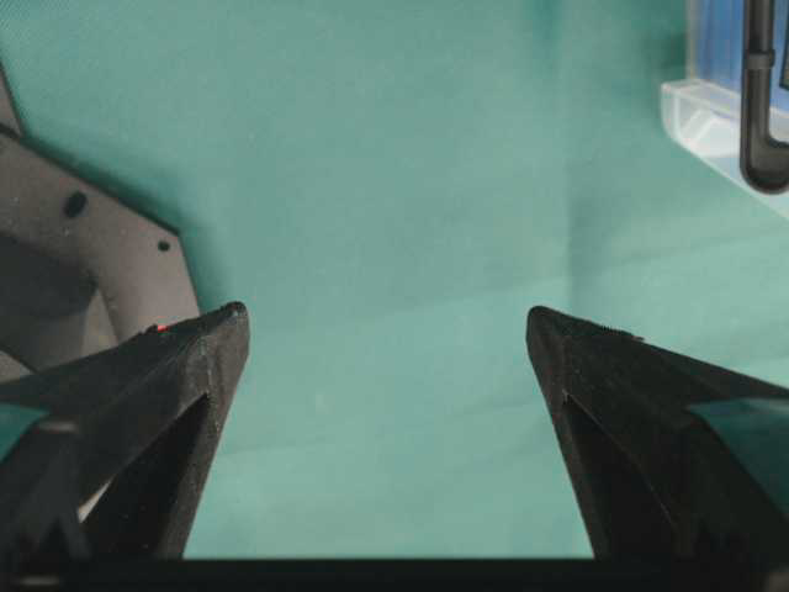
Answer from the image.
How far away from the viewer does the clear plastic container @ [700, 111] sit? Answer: 34.1 centimeters
